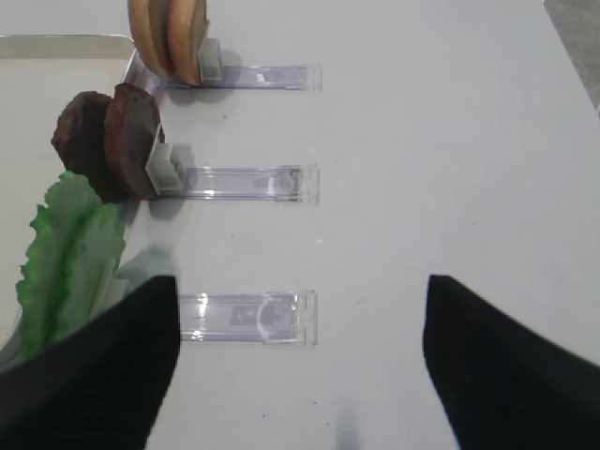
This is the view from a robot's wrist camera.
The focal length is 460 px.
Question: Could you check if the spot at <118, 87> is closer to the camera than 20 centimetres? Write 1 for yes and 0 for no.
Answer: 0

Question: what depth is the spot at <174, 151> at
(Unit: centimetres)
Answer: Roughly 35.7 centimetres.

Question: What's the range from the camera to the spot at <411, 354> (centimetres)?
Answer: The spot at <411, 354> sits about 29.9 centimetres away.

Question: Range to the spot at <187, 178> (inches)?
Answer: The camera is 14.9 inches from the spot at <187, 178>.

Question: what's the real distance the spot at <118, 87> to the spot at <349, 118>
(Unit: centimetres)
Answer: About 20.8 centimetres.

